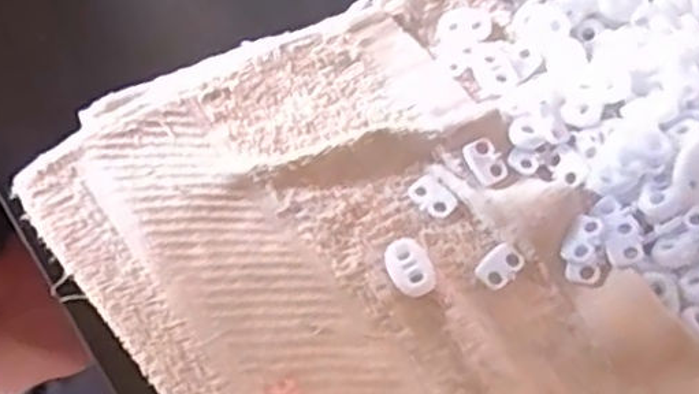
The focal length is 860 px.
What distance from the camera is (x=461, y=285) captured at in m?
0.313

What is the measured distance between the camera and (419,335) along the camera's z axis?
30.2 cm

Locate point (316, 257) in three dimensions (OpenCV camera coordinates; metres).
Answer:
(-0.012, 0.022, 0.316)

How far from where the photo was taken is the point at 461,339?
11.67 inches

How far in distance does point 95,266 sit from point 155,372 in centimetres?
4.8

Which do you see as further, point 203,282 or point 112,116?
point 112,116

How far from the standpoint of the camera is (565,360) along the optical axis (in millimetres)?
303

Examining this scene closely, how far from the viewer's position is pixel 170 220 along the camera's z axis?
319mm

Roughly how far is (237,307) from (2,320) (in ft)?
3.255

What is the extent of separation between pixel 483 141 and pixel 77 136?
0.521 feet

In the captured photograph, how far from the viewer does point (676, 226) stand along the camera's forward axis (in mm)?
312

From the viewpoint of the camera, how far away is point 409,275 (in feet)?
1.005

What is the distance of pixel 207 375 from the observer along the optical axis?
0.288 meters

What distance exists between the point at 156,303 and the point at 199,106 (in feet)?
0.281

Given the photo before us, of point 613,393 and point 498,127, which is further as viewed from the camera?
point 498,127

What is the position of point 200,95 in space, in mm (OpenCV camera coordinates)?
(-60, -41, 346)

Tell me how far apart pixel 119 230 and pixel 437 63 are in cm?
14.6

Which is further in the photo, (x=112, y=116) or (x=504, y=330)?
(x=112, y=116)

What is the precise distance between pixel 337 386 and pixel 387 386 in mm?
17

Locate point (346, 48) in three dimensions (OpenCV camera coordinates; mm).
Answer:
(-1, -63, 362)

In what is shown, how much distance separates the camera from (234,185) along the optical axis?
32.7cm
